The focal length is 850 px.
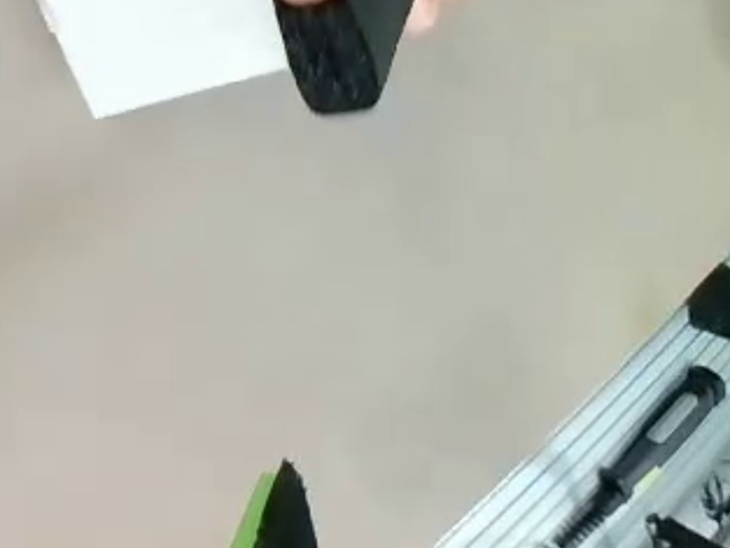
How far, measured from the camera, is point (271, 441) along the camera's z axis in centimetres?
41.1

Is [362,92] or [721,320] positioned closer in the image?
[362,92]

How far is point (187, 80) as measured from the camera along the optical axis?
290 millimetres

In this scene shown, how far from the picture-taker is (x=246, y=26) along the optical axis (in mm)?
273

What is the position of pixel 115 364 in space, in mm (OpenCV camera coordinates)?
(-106, 39, 350)

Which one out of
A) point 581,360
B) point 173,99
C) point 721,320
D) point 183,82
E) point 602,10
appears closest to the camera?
point 183,82

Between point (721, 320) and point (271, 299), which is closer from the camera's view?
point (271, 299)

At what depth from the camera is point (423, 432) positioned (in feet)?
1.553

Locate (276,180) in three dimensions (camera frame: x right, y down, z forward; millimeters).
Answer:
(-39, -40, 366)

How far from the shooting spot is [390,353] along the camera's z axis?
0.439 metres

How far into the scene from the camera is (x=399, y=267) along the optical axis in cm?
42.4

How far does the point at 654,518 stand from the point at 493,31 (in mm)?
561

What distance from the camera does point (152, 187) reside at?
0.335 meters

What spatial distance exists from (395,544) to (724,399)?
58.4 centimetres

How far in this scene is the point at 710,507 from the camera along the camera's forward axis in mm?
1008

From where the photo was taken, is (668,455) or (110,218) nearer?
(110,218)

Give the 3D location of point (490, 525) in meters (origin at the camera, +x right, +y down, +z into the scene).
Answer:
(0.114, 0.239, 0.771)

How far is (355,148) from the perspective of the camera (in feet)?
1.261

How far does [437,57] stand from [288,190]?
0.098 m

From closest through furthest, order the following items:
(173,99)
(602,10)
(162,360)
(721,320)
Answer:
(173,99), (162,360), (602,10), (721,320)

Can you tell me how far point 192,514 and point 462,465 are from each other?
17.8cm

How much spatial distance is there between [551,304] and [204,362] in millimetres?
226

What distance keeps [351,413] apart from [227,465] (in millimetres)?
72
